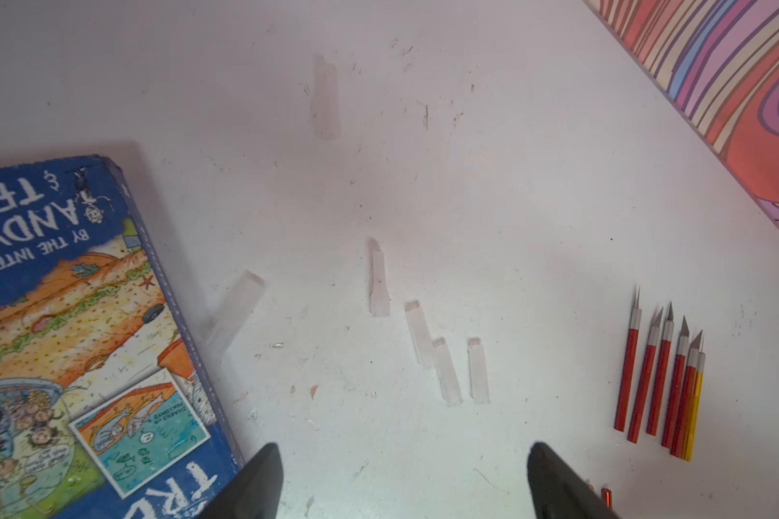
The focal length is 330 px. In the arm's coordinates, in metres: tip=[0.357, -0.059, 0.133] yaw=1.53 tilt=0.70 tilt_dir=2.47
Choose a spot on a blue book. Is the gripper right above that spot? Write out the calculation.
Blue book: at (87, 450)
Spot straight below the gripper: (318, 381)
Offset right in the image ≈ -0.101 m
Offset up in the image ≈ -0.012 m
Image right, in the arm's axes = (cos(yaw), sin(yaw)) = (cos(1.53), sin(1.53)) = (0.041, 0.999)
Image up, in the arm's axes = (-sin(yaw), cos(yaw)) = (-0.999, 0.041)
Move = offset right × image right + offset up × image up = -0.101 × (0.041, 0.999) + (-0.012) × (-0.999, 0.041) = (0.008, -0.101) m
Target = tip + move = (0.357, -0.059) + (0.008, -0.101) = (0.365, -0.160) m
Distance to move = √(0.008² + (-0.101)²) = 0.101 m
Lined up (within 0.02 m)? 0.101 ≥ 0.02, so no
